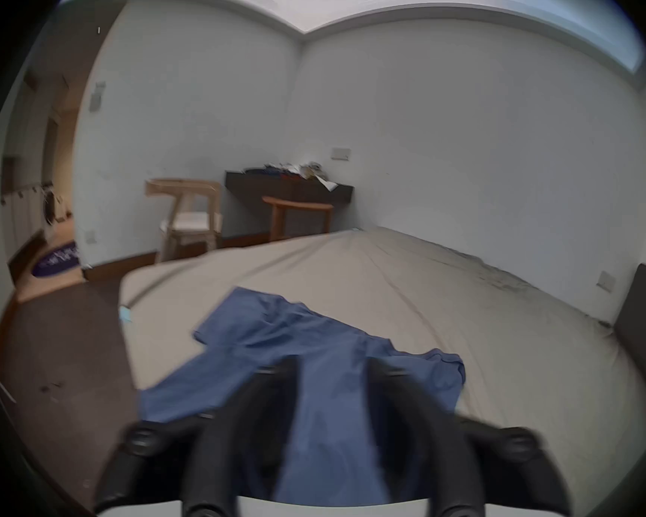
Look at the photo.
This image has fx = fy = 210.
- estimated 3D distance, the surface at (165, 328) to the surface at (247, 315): 6.5 inches
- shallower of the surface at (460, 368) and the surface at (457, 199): the surface at (460, 368)
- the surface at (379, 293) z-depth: 22.2 inches
